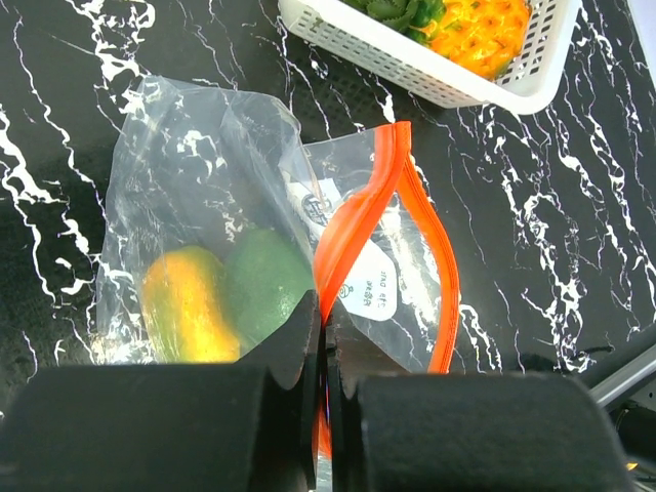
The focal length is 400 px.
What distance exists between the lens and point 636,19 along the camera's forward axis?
0.510 meters

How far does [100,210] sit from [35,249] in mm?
55

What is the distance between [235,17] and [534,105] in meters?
0.270

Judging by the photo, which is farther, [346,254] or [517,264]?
[517,264]

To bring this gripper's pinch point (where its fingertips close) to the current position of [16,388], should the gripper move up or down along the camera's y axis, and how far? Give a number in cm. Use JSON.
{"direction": "down", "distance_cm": 8.5}

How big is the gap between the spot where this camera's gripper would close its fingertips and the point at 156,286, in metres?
0.218

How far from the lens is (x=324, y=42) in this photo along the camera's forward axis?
0.360 metres

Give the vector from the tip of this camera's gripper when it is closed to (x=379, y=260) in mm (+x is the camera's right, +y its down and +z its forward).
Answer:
(50, -9, 231)

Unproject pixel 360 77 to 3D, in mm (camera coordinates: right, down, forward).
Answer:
(30, -169, 391)

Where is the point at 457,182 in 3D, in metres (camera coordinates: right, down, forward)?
(0.135, -0.070, 0.421)

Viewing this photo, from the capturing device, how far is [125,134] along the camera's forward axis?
1.068 feet

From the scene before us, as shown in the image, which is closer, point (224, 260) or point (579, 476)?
point (579, 476)

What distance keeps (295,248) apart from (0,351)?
0.235 metres

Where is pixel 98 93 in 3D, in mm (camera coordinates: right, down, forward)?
(-187, -126, 321)

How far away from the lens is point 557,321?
0.456 metres

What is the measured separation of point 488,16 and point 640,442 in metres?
0.465

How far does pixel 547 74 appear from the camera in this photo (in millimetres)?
331

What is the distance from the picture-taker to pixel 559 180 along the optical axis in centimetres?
46.3

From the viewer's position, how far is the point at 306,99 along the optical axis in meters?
0.374

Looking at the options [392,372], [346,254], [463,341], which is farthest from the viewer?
[463,341]

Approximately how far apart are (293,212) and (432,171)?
0.519ft

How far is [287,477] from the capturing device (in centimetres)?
6.1

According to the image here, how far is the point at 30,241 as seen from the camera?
0.303 m

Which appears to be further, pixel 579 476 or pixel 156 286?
pixel 156 286

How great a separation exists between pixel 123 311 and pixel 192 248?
7.3cm

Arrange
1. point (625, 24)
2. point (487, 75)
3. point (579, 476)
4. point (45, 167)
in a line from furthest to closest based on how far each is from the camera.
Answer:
1. point (625, 24)
2. point (487, 75)
3. point (45, 167)
4. point (579, 476)

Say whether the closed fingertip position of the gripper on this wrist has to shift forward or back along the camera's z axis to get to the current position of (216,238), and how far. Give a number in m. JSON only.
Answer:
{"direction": "forward", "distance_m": 0.185}
